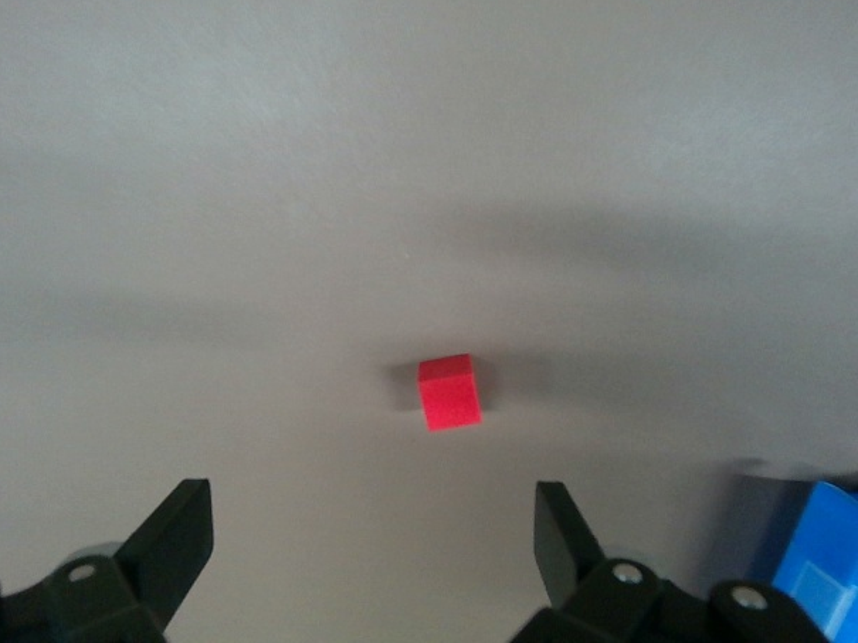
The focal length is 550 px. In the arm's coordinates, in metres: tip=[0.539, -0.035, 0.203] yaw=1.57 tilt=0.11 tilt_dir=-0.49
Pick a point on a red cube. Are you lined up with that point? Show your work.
Red cube: pixel (447, 379)
Where the gripper would land: (409, 345)
Error right in the picture ~ 0.024 m
Error up in the picture ~ -0.015 m
Picture right, in the arm's axes = (cos(yaw), sin(yaw)) = (cos(1.57), sin(1.57)) = (0.001, 1.000)
Picture up, in the arm's axes = (-sin(yaw), cos(yaw)) = (-1.000, 0.001)
Move = error right * picture right + error up * picture up = 0.024 * (0.001, 1.000) + (-0.015) * (-1.000, 0.001) = (0.015, 0.024) m
New position = tip + move = (0.539, -0.035) + (0.015, 0.024) = (0.554, -0.011) m
Length of the move = sqrt(0.015**2 + 0.024**2) = 0.028 m
Lined up (within 0.02 m)? 0.028 >= 0.02, so no
